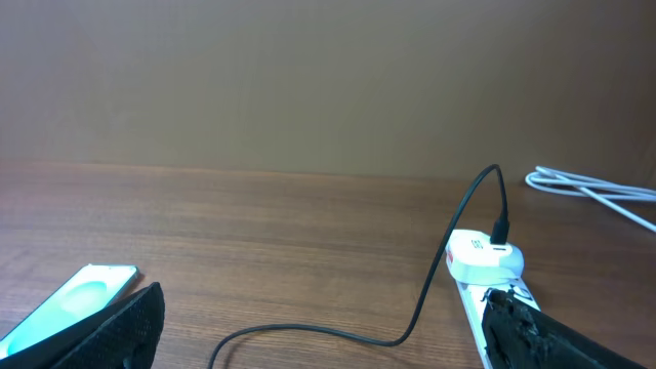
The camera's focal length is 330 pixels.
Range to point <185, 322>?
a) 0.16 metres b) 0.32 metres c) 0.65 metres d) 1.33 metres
b
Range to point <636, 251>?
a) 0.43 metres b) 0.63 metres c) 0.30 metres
a
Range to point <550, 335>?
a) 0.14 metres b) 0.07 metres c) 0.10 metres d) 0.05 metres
b
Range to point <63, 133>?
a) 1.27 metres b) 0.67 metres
b
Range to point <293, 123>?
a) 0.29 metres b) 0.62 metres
b
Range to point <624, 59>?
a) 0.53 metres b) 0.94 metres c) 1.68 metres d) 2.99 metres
a
